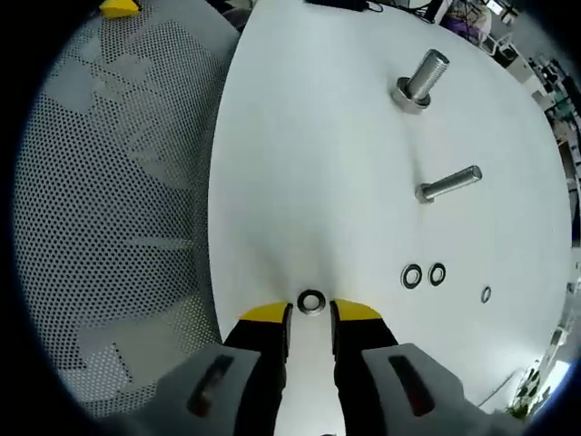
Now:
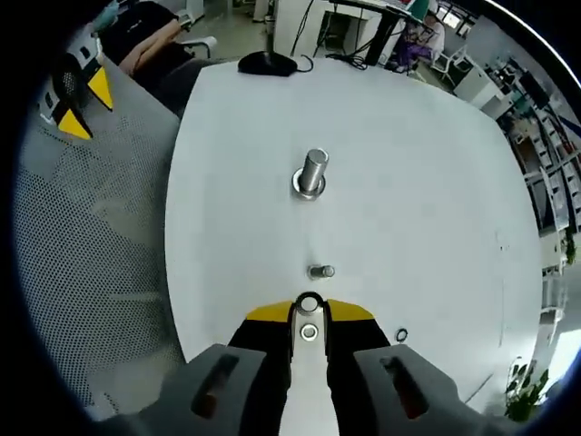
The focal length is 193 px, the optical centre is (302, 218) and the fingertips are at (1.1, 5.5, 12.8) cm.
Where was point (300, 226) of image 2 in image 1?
[406, 137]
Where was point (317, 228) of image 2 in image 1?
[424, 143]
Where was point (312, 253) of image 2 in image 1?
[422, 170]
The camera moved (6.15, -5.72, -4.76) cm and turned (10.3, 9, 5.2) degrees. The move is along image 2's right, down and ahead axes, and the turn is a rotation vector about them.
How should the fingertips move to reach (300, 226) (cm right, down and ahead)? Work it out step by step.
Match in image 1: (406, 137)
Lens distortion: too large to triangulate
Depth by eye ≈ 20.5 cm
Right of the camera = (x − centre x) × depth ÷ focal length = (300 − 302) × 20.5 ÷ 193 = -0.2 cm
Down from the camera = (y − centre y) × depth ÷ focal length = (226 − 218) × 20.5 ÷ 193 = 0.8 cm
Offset = (right, down, depth) − fingertips = (-0.2, 0.8, 20.5) − (1.1, 5.5, 12.8) = (-1.3, -4.7, 7.7) cm
Is that point where the fingertips would close? no
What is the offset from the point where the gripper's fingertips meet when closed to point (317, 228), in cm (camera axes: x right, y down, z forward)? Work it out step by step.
Match in image 1: (424, 143)
Lens distortion: too large to triangulate
Depth by eye ≈ 20.7 cm
Right of the camera = (x − centre x) × depth ÷ focal length = (317 − 302) × 20.7 ÷ 193 = 1.6 cm
Down from the camera = (y − centre y) × depth ÷ focal length = (228 − 218) × 20.7 ÷ 193 = 1.1 cm
Offset = (right, down, depth) − fingertips = (1.6, 1.1, 20.7) − (1.1, 5.5, 12.8) = (0.5, -4.4, 7.9) cm
Is that point where the fingertips would close? no
